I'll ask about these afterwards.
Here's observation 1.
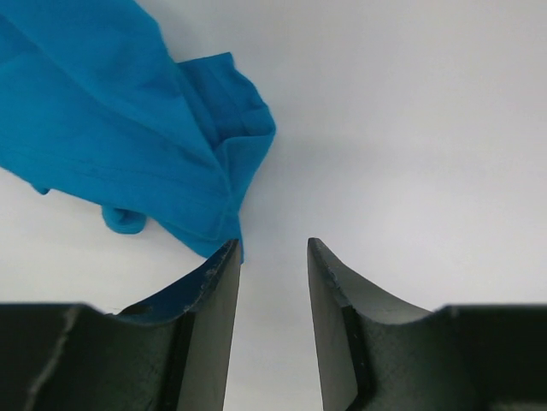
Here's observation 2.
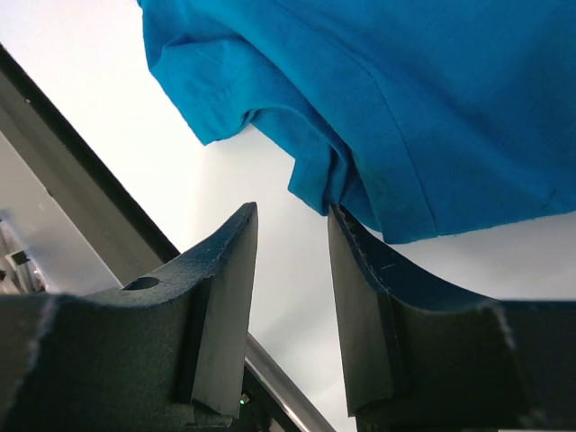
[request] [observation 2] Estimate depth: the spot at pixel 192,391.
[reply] 68 millimetres
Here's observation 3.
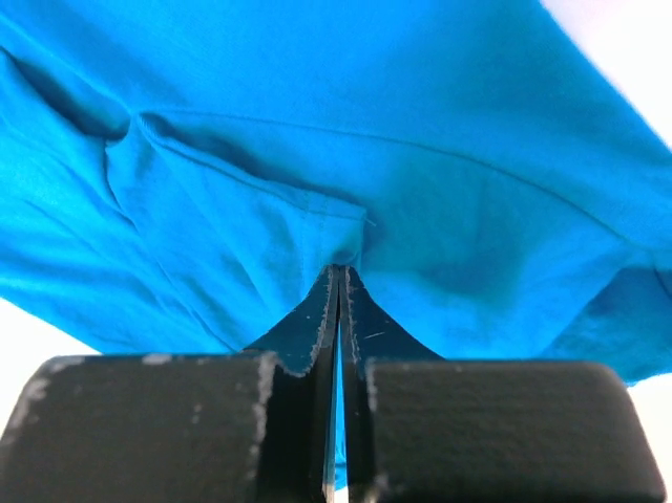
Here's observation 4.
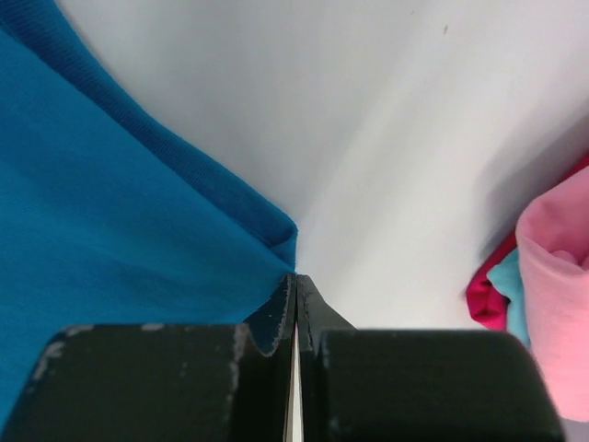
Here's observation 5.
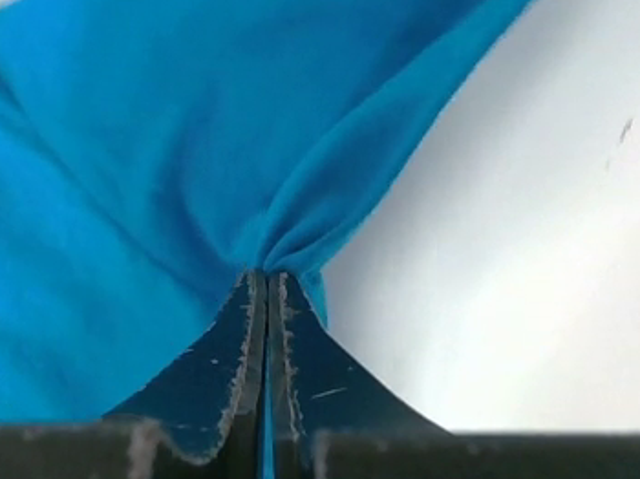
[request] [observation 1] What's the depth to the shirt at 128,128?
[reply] 153 millimetres
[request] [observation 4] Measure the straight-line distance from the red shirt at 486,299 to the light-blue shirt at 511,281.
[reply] 30 millimetres
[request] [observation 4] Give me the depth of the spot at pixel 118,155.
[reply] 114 millimetres
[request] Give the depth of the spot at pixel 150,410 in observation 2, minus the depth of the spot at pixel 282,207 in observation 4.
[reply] -78 millimetres
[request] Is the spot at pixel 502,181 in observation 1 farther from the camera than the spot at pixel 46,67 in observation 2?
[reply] no
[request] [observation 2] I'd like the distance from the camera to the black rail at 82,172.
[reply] 379 millimetres
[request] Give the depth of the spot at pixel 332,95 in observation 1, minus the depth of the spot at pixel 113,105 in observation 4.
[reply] 57 millimetres
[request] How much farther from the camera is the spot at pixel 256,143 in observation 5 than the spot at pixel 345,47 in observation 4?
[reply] 101 millimetres
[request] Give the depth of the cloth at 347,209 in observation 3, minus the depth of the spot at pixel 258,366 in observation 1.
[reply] -118 millimetres
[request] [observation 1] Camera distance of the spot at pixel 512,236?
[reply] 175 millimetres
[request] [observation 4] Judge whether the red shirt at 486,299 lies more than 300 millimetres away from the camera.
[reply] no
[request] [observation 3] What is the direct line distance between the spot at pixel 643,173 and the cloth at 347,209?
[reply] 96 millimetres
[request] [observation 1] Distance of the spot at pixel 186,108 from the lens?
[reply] 143 millimetres
